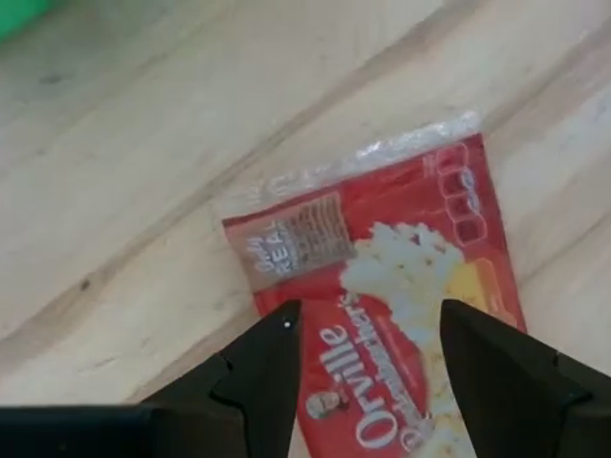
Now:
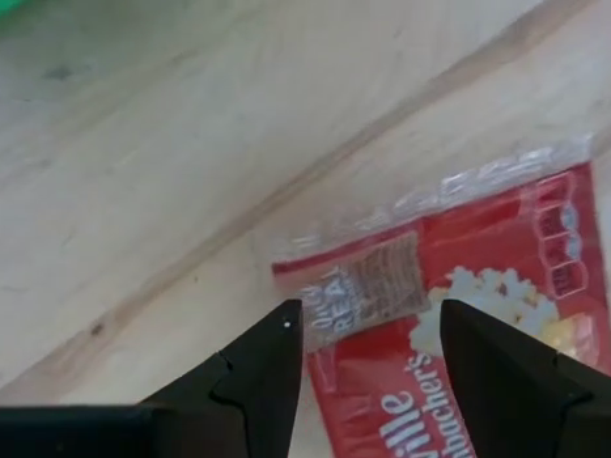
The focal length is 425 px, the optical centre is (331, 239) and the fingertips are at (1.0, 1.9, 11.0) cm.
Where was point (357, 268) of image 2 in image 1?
[292, 222]
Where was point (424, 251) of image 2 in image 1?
[347, 209]
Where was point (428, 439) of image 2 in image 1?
[362, 366]
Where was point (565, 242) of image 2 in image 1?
[466, 200]
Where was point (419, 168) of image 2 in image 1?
[342, 142]
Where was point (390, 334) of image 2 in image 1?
[323, 276]
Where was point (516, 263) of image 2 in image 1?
[425, 218]
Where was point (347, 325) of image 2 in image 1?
[287, 269]
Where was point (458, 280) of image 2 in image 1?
[378, 232]
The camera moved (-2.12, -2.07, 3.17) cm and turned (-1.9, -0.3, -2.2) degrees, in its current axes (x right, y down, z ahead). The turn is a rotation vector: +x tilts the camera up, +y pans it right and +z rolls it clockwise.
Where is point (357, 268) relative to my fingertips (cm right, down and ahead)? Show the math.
In image 1: (292, 222)
Lens distortion: small
Without the rotation = (292, 222) rotated by (1.9, 0.3, 2.2) degrees = (295, 206)
Parallax in x = 295 - 357 = -62 px
Pixels from centre = 295 - 331 = -36 px
Depth = (focal length * move right - pixels from centre * move ahead) / parallax = (425 * (-2.12) - (-36) * 3.17) / (-62) = (-901 - (-114.12)) / (-62) = -786.88 / (-62) = 12.7 cm
Right of the camera = (x - centre x) * depth / focal length = (357 - 331) * 12.7 / 425 = 0.8 cm
Down from the camera = (y - centre y) * depth / focal length = (268 - 239) * 12.7 / 425 = 0.9 cm
From the fingertips = (right, down, depth) - fingertips = (0.8, 0.9, 12.7) - (1.0, 1.9, 11.0) = (-0.2, -1.0, 1.7) cm
Would the fingertips close on that exact spot? no
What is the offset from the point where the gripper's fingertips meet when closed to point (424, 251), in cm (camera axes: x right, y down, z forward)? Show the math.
In image 1: (347, 209)
Lens distortion: small
Without the rotation = (347, 209) rotated by (1.9, 0.3, 2.2) degrees = (351, 195)
Parallax in x = 351 - 424 = -73 px
Pixels from centre = 351 - 331 = 20 px
Depth = (focal length * move right - pixels from centre * move ahead) / parallax = (425 * (-2.12) - 20 * 3.17) / (-73) = (-901 - 63.4) / (-73) = -964.4 / (-73) = 13.2 cm
Right of the camera = (x - centre x) * depth / focal length = (424 - 331) * 13.2 / 425 = 2.9 cm
Down from the camera = (y - centre y) * depth / focal length = (251 - 239) * 13.2 / 425 = 0.4 cm
From the fingertips = (right, down, depth) - fingertips = (2.9, 0.4, 13.2) - (1.0, 1.9, 11.0) = (1.9, -1.5, 2.2) cm
Would the fingertips close on that exact spot? no
